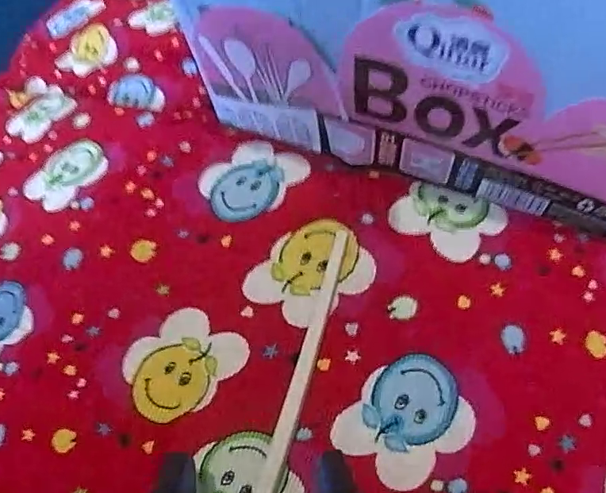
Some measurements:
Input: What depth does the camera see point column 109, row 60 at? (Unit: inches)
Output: 10.0 in.
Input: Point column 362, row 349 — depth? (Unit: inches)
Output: 5.6 in.
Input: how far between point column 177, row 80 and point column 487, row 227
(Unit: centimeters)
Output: 17.2 cm.
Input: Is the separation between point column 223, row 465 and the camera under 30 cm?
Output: Yes.
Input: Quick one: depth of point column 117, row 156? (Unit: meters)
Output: 0.199 m.
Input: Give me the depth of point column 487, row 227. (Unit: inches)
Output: 6.3 in.
